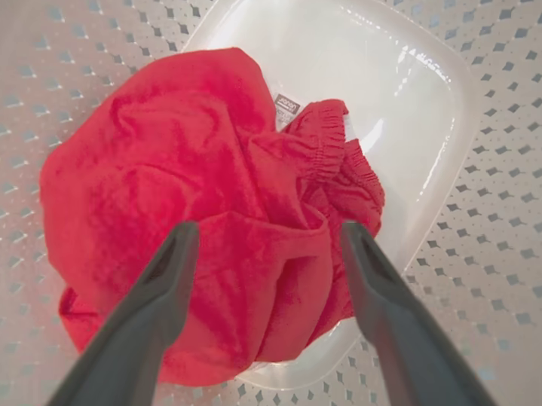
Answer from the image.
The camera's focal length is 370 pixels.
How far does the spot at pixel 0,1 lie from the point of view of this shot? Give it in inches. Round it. Estimated at 5 inches.
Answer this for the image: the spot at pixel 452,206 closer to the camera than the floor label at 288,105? Yes
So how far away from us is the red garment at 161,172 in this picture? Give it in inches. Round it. I'd estimate 6 inches.
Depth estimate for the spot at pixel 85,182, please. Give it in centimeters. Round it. Roughly 17 centimeters.
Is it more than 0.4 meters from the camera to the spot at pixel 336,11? No
